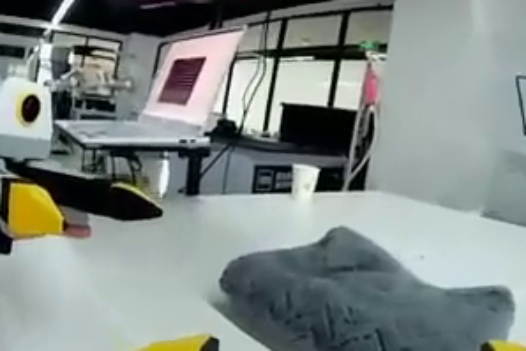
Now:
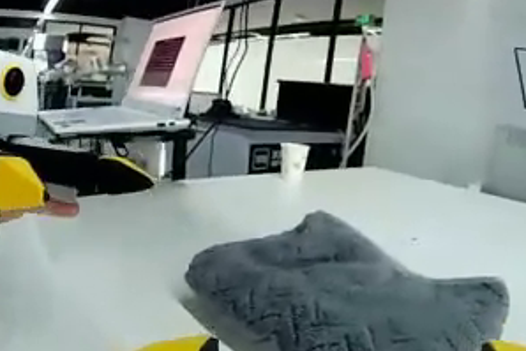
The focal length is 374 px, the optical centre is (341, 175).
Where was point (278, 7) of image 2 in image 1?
[283, 30]
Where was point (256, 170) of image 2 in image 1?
[261, 190]
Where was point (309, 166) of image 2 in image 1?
[318, 188]
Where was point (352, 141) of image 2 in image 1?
[354, 166]
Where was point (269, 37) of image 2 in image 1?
[273, 60]
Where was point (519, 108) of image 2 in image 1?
[520, 135]
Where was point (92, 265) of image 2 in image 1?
[123, 270]
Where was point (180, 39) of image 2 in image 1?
[201, 60]
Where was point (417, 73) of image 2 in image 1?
[420, 99]
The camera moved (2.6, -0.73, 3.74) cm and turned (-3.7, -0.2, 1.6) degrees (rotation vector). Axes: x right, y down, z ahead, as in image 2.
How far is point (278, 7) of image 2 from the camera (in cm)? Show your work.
In image 1: (283, 30)
Lens distortion: too large to triangulate
Depth by eye ≈ 444.0 cm
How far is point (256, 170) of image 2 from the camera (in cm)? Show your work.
In image 1: (261, 190)
Lens distortion: small
Corrected for the turn = (261, 190) rotated by (3.7, 0.2, -1.6) degrees = (263, 168)
Parallax in x = 263 - 256 = 7 px, too small to triangulate
Depth by eye ≈ 239.7 cm
